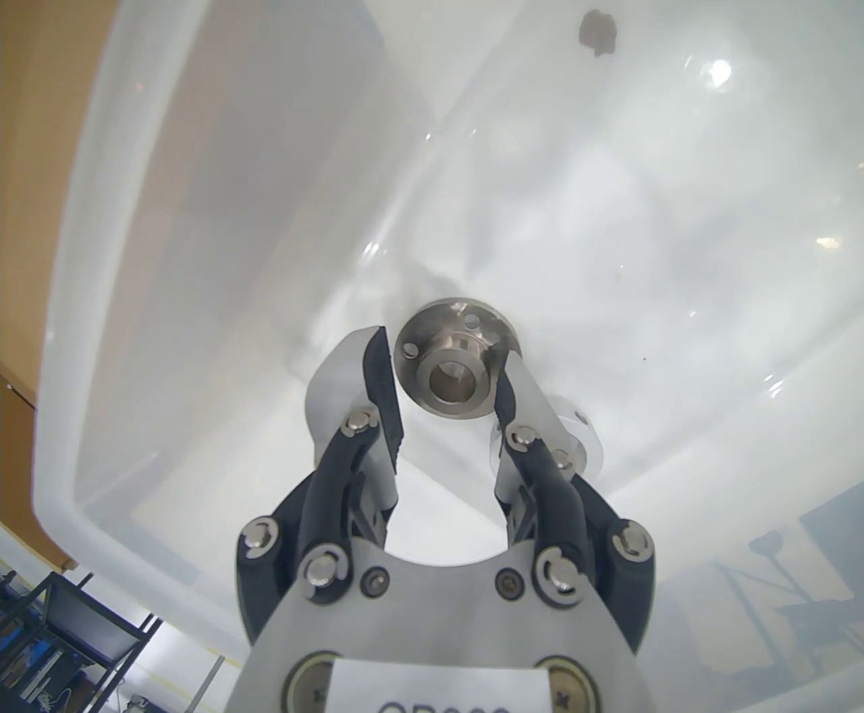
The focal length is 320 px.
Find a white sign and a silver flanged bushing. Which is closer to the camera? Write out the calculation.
White sign: at (361, 687), depth ~ 4.8 cm
Silver flanged bushing: at (451, 350), depth ~ 12.9 cm
Depths: 4.8 < 12.9
Closer: white sign
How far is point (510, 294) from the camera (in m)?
0.135
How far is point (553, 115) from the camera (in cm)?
10.7
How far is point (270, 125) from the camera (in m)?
0.120
